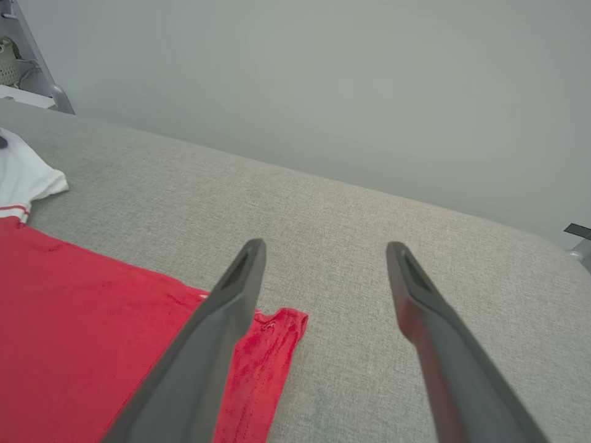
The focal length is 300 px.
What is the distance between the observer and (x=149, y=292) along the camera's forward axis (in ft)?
0.802

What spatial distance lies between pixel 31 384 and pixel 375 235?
30.0cm

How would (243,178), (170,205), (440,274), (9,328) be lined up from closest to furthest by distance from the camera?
(9,328)
(440,274)
(170,205)
(243,178)

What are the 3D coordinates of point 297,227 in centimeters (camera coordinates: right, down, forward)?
(0.2, 0.7, 32.0)

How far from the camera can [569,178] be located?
0.426m

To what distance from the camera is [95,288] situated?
247 millimetres

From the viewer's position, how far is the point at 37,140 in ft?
1.297

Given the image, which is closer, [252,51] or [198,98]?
[252,51]

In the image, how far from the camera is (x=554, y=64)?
1.142ft

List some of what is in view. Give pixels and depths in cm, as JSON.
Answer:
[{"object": "plain pale wall", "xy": [319, 92], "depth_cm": 50.2}]

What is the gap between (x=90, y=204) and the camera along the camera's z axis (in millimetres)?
314

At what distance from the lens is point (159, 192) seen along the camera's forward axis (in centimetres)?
33.9

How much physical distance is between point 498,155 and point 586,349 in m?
0.299

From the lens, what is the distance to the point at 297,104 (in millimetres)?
533

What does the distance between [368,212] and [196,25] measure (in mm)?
440

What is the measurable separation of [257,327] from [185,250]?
0.104m

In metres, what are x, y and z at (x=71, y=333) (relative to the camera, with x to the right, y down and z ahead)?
(-0.161, 0.081, 0.221)

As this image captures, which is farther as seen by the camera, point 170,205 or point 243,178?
point 243,178
